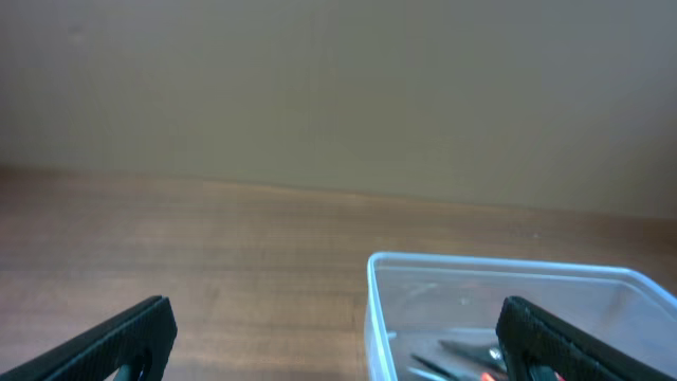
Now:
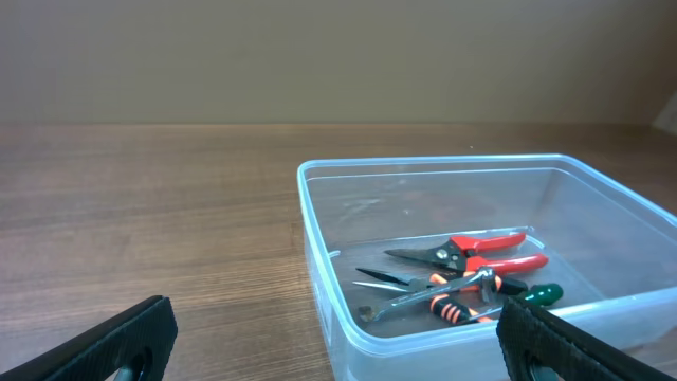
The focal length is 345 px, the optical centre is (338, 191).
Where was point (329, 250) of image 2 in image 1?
[388, 334]
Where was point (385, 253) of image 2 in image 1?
[439, 342]
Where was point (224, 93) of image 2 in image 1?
[306, 164]
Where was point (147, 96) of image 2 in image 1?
[242, 161]
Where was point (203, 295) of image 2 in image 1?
[274, 358]
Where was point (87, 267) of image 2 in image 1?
[184, 315]
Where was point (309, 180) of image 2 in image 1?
[377, 270]
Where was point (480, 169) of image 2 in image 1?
[541, 274]
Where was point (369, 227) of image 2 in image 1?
[426, 314]
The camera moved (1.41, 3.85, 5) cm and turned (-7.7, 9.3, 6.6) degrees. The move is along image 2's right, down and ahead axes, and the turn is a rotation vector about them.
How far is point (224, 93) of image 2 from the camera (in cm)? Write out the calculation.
Match in image 1: (306, 164)
Lens distortion: small
Without the rotation = (306, 164) rotated by (7.7, -9.3, -6.6) degrees = (241, 122)
Parallax in y = 122 − 93 = 29 px
Pixels from centre = 122 − 191 = -69 px
Depth = (focal length × move down − pixels from centre × move ahead) ÷ parallax = (345 × 3.85 − (-69) × 5) ÷ 29 = (1328.25 − (-345)) ÷ 29 = 1673.25 ÷ 29 = 57.7 cm
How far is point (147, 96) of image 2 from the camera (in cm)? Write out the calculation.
Match in image 1: (242, 161)
Lens distortion: small
Without the rotation = (242, 161) rotated by (7.7, -9.3, -6.6) degrees = (170, 126)
Parallax in y = 126 − 96 = 30 px
Pixels from centre = 126 − 191 = -65 px
Depth = (focal length × move down − pixels from centre × move ahead) ÷ parallax = (345 × 3.85 − (-65) × 5) ÷ 30 = (1328.25 − (-325)) ÷ 30 = 1653.25 ÷ 30 = 55.1 cm
